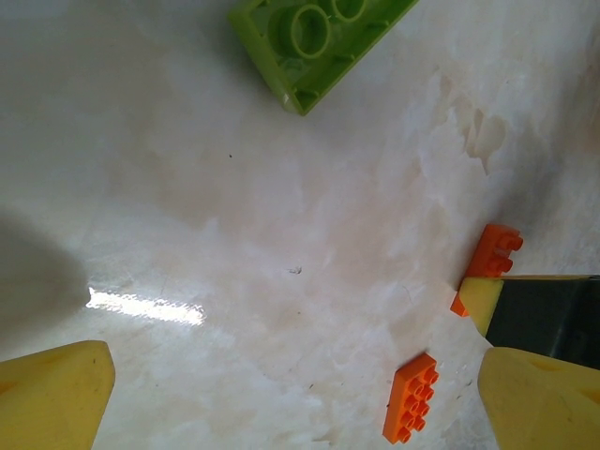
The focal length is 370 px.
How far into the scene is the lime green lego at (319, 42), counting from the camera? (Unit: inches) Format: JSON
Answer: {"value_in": 4.0}
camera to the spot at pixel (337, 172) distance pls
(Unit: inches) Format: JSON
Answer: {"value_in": 5.5}
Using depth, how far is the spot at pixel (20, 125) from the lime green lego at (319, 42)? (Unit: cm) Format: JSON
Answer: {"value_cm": 7.6}
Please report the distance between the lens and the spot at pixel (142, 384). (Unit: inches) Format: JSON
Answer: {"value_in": 4.9}
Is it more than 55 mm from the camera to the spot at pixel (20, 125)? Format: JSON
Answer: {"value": true}
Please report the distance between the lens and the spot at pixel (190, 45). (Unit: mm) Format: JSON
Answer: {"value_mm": 94}
